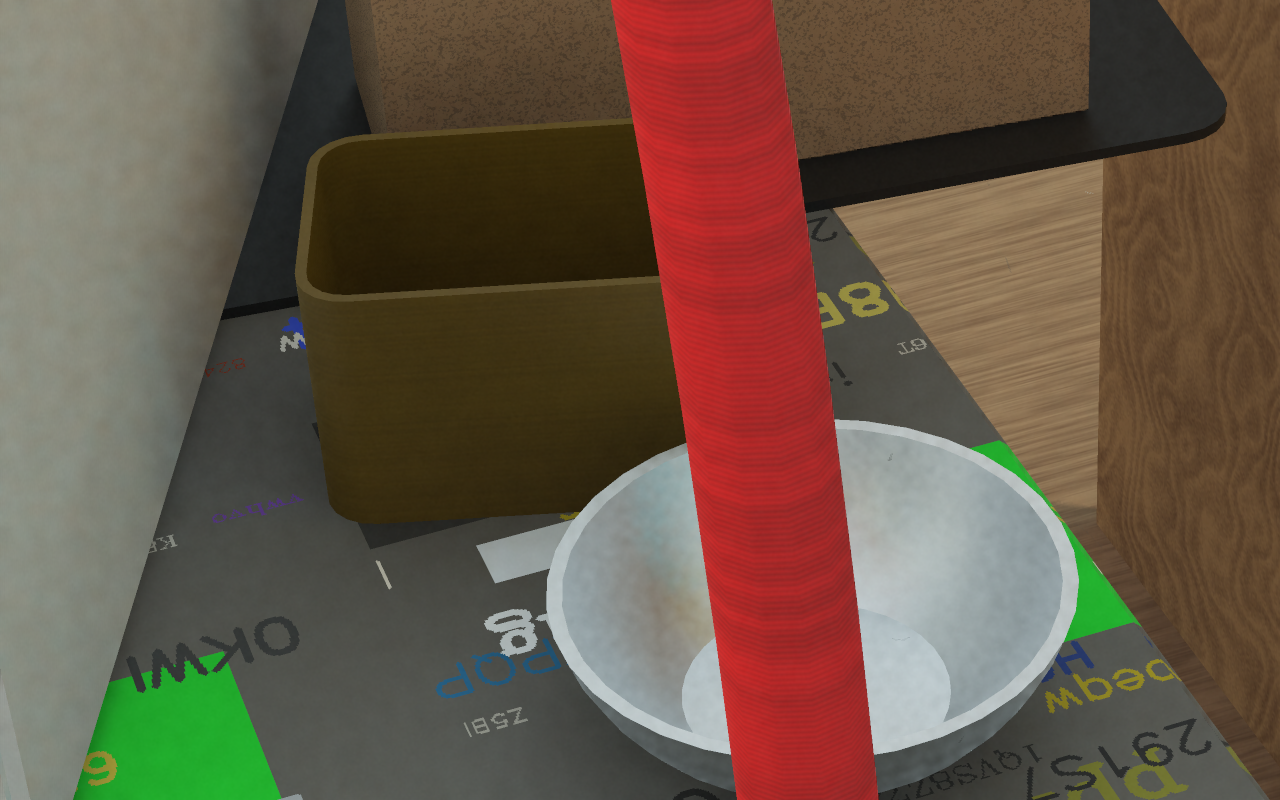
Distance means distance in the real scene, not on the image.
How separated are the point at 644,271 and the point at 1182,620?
0.863 m

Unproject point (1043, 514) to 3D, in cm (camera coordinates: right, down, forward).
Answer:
(7.8, 2.2, 66.8)

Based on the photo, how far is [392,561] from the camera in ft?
2.362

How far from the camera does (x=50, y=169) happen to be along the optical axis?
0.649m

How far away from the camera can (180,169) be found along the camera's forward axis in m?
0.751

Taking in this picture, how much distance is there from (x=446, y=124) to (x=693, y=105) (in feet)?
1.643

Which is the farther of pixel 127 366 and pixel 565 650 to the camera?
pixel 127 366

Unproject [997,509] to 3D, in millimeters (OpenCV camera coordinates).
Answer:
(70, 21, 679)

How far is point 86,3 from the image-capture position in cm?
67.5

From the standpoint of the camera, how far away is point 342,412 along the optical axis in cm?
71.4

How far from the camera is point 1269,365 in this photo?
1.418 meters

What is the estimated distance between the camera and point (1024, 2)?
0.813 meters

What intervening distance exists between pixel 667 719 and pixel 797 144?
0.202 m

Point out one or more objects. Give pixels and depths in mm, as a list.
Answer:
- bowl [923,593]: 688 mm

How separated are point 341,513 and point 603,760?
97 mm

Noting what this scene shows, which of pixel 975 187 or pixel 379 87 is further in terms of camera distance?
pixel 975 187

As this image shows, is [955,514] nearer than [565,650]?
No

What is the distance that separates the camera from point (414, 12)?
780 mm
